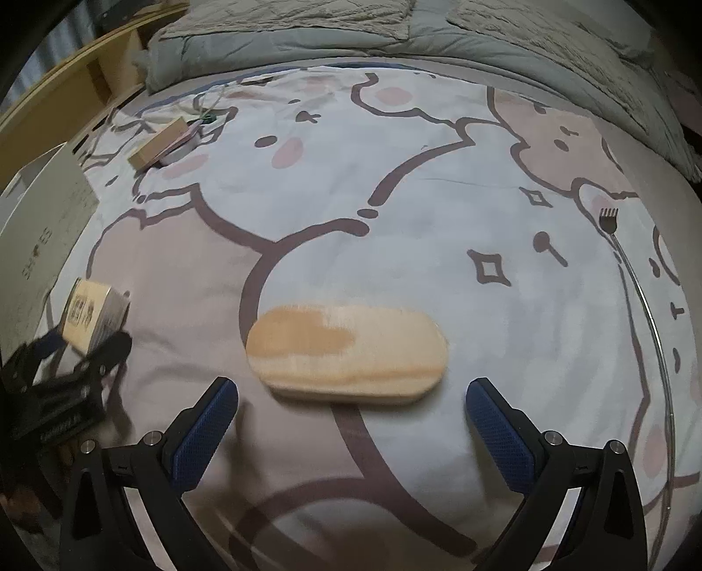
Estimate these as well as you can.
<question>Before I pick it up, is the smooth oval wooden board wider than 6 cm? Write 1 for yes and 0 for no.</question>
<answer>0</answer>
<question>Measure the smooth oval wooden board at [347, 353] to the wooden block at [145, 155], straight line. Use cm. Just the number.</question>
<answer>34.0</answer>
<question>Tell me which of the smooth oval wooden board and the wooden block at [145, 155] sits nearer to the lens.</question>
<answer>smooth oval wooden board</answer>
